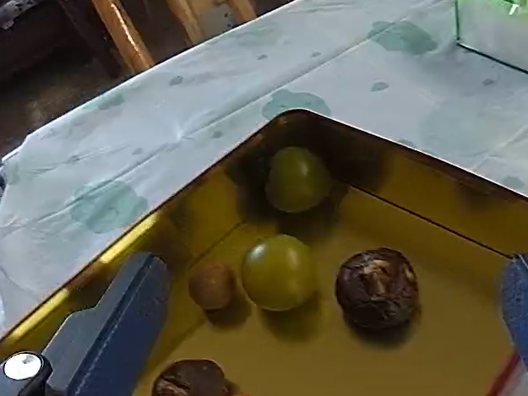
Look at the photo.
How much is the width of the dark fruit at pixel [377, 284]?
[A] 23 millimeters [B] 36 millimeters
B
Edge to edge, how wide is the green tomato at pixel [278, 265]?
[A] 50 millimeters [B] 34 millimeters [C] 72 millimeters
B
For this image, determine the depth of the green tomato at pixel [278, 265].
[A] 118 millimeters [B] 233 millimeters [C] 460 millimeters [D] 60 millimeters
B
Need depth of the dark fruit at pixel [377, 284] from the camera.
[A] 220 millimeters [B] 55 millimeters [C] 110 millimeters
A
